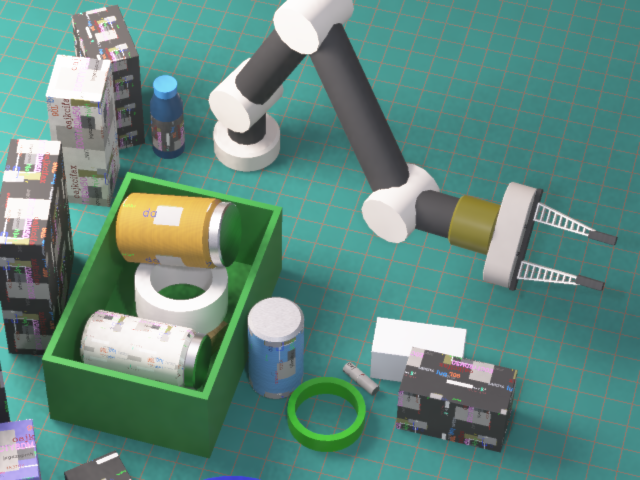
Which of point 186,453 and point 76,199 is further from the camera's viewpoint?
point 76,199

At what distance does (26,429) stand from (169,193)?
0.40 meters

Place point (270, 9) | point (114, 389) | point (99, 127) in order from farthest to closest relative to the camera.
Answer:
point (270, 9) > point (99, 127) > point (114, 389)

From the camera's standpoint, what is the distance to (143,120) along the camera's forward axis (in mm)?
2791

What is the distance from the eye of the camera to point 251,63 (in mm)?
2661

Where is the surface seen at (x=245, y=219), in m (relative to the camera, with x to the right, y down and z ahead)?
(-0.092, -0.025, 2.626)

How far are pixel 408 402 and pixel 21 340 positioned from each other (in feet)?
1.57

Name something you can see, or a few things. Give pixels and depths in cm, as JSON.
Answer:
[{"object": "battery", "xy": [361, 378], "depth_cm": 257.1}, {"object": "can", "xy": [275, 347], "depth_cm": 248.1}]

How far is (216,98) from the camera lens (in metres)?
2.72

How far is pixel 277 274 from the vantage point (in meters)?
2.67

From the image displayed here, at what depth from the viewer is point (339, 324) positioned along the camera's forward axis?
263.9 centimetres

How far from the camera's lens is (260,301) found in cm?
251.0

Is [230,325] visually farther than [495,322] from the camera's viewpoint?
No

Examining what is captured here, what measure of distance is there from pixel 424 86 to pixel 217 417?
63.7 cm

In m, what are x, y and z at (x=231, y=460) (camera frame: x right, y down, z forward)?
(-0.104, 0.260, 2.509)

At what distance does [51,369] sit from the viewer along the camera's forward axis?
8.070 ft

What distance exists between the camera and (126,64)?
2701 mm

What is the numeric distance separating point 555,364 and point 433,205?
0.26m
